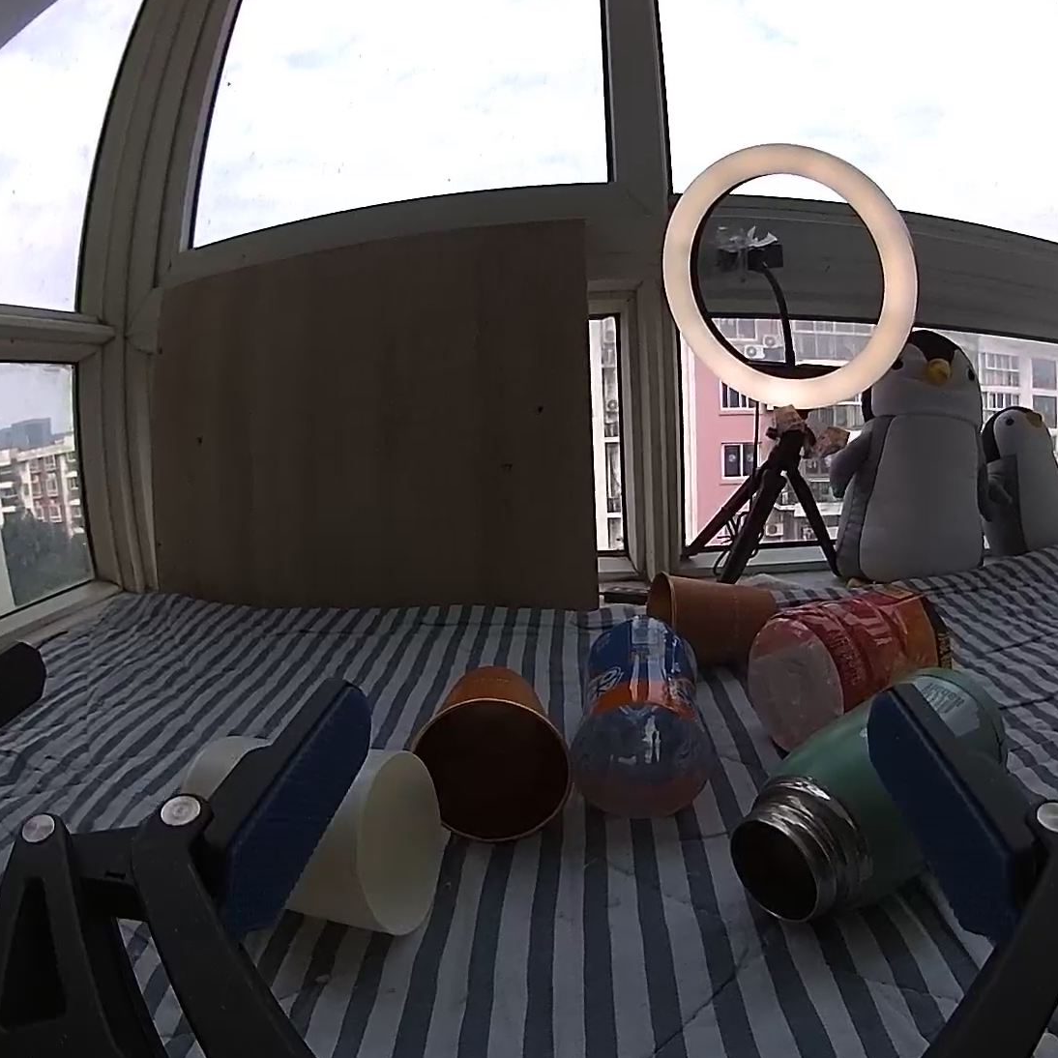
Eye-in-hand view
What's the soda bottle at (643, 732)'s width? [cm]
The span of the soda bottle at (643, 732) from edge to edge is 5.4 cm.

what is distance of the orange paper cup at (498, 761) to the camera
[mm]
Seen from the camera, the orange paper cup at (498, 761) lies at a depth of 264 mm.

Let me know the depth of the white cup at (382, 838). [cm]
The white cup at (382, 838) sits 17.7 cm from the camera.

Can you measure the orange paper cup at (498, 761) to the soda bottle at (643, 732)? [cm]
A straight line from the orange paper cup at (498, 761) to the soda bottle at (643, 732) would be 7.2 cm long.

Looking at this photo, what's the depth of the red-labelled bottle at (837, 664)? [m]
In camera coordinates, the red-labelled bottle at (837, 664) has a depth of 0.272 m.

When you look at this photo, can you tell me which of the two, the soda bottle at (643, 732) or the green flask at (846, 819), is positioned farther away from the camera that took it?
Between the soda bottle at (643, 732) and the green flask at (846, 819), the greater distance from the camera belongs to the soda bottle.

